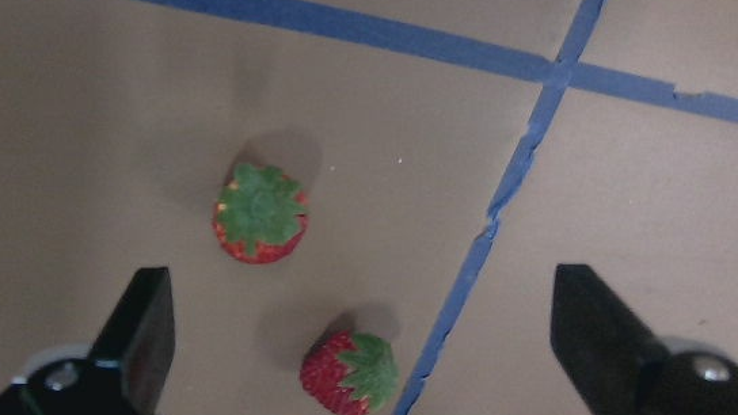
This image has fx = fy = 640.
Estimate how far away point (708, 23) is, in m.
0.241
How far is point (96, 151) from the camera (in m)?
0.200
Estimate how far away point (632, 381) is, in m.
0.108
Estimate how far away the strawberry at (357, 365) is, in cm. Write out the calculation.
True size ≈ 3.4 cm
Endpoints: (323, 405), (381, 339)
Size in pixels = √((381 − 323)² + (405 − 339)²) = 88 px
Distance from the camera = focal length × true size / size in pixels = 640 × 3.4 / 88 = 24.7 cm
